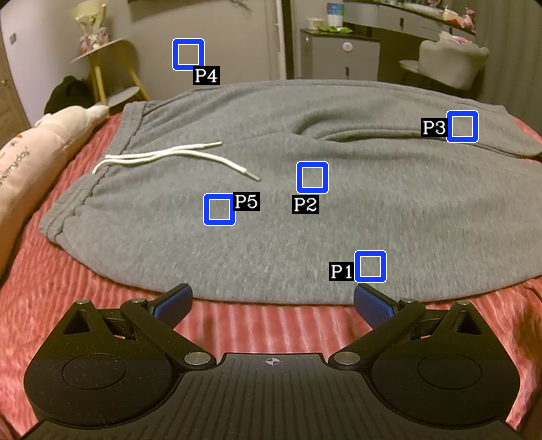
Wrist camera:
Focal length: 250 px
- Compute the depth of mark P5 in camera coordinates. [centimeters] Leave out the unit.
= 28
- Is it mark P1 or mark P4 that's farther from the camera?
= mark P4
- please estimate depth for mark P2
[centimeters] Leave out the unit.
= 30
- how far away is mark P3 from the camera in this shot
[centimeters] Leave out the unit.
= 40
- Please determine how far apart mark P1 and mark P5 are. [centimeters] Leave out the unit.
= 17
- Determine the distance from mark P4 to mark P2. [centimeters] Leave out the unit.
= 189
